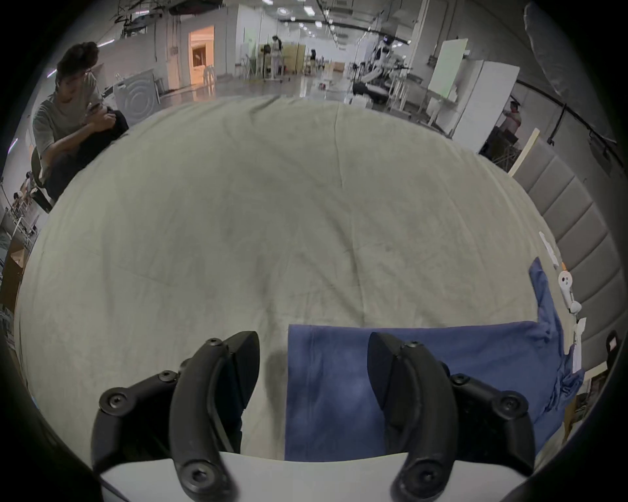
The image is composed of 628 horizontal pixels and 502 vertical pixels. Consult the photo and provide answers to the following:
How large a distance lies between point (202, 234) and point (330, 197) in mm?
151

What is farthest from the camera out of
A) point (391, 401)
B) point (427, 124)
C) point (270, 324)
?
point (427, 124)

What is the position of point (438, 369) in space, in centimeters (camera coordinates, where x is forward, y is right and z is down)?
(5.4, 4.9, 4.7)

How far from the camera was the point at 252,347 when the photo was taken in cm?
9.3

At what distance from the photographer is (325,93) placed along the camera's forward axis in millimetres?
2788

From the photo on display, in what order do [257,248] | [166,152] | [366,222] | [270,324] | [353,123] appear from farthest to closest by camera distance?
[353,123] → [166,152] → [366,222] → [257,248] → [270,324]

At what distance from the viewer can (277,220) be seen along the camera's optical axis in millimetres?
189

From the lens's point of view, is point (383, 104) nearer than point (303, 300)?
No

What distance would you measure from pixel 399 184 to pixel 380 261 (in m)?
0.162

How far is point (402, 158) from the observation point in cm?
32.8

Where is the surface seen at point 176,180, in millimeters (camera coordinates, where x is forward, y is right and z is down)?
(212, -203, -105)

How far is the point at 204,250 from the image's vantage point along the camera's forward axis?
159 millimetres

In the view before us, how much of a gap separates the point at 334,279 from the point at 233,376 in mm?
114

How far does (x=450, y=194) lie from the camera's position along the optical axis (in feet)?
0.939

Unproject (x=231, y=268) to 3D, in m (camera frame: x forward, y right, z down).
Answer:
(0.154, -0.073, 0.014)

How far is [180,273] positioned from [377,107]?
3.689 meters

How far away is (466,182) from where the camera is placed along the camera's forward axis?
34.6 centimetres

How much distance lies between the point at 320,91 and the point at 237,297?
4.329 m

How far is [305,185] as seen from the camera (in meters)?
0.228

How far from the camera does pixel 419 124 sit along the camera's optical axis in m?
2.501

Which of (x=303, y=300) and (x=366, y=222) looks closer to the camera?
(x=303, y=300)

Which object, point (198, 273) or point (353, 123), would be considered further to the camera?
point (353, 123)
